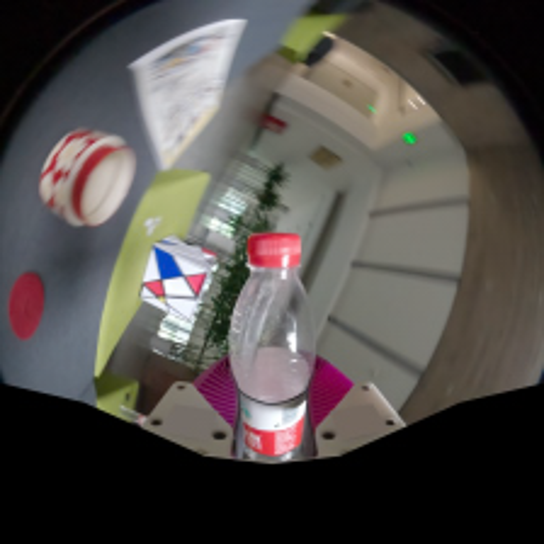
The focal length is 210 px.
### Is the separation between pixel (423, 341) and the camera under 4.9 ft?
No.

### Is the separation between pixel (234, 270) and the camera under 5 ft?
No.

### Is the separation between pixel (251, 134) and the camera under 30 ft?
Yes.

### Is the separation between pixel (304, 176) and the camera under 8 ft?
No.

### Is the separation between pixel (372, 200) and the camera under 7.6 ft?
No.

